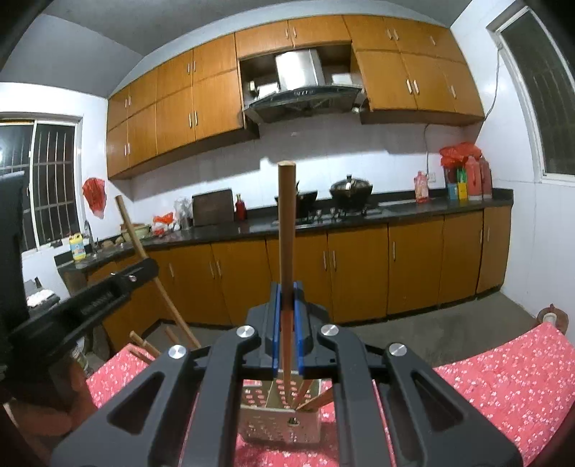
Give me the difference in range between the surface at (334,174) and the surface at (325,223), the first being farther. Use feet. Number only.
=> 1.5
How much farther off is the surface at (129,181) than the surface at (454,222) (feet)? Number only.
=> 3.0
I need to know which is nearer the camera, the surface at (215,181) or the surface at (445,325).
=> surface at (445,325)
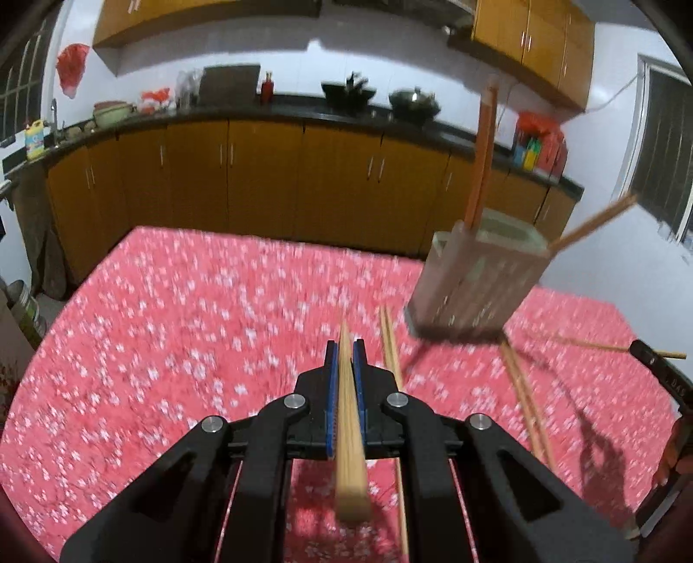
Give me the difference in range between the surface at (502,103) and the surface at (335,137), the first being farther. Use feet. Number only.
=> 1.0
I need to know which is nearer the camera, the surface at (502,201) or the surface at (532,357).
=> surface at (532,357)
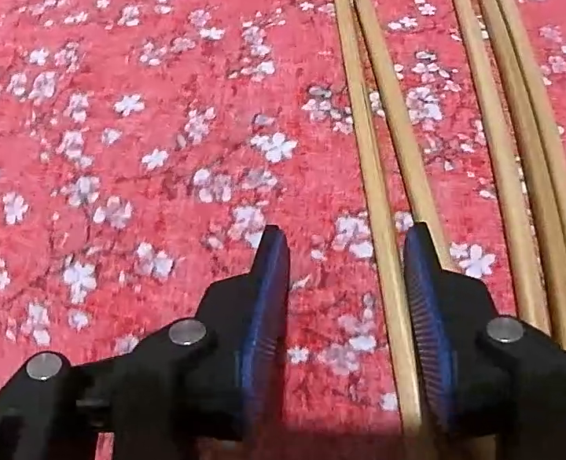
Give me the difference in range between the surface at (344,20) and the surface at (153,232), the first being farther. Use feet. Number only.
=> 0.1
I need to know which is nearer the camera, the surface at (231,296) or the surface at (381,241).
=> surface at (231,296)
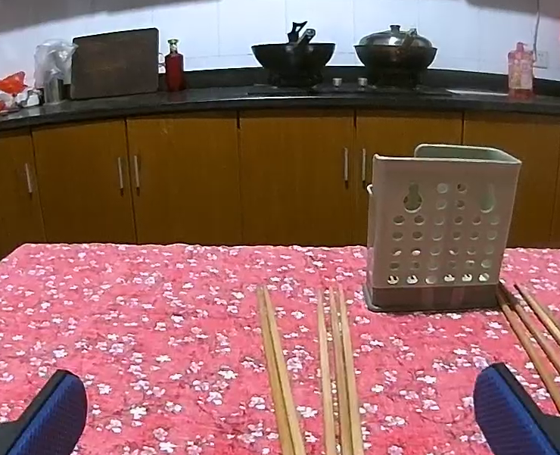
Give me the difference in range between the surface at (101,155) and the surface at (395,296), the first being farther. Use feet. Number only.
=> 3.6
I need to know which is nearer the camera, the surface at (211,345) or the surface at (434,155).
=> surface at (211,345)
